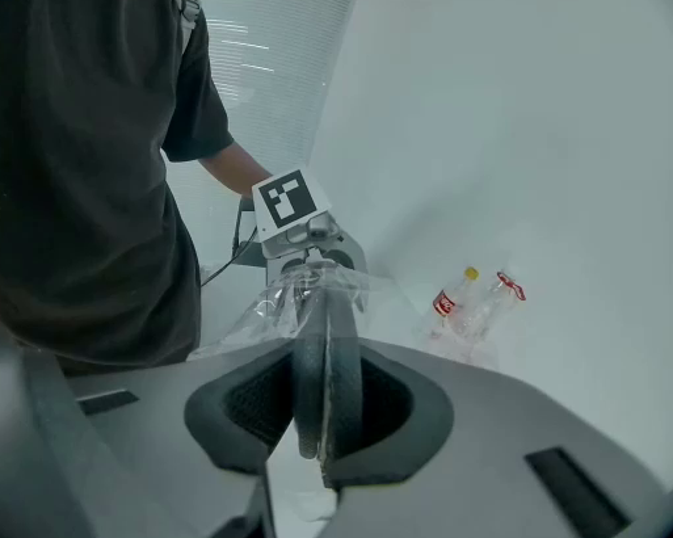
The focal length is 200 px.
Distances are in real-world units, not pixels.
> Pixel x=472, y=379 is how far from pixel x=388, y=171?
0.673 m
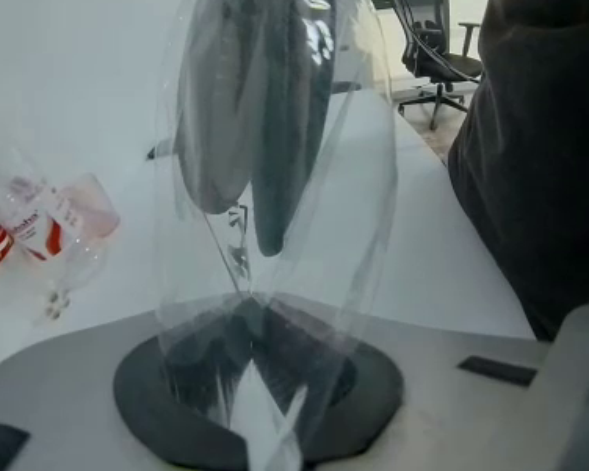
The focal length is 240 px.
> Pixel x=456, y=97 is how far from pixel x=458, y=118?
0.175 m
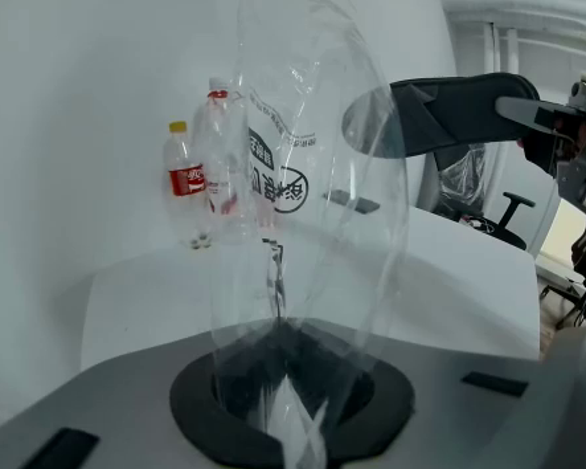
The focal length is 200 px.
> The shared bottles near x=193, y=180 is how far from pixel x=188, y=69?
0.201 m
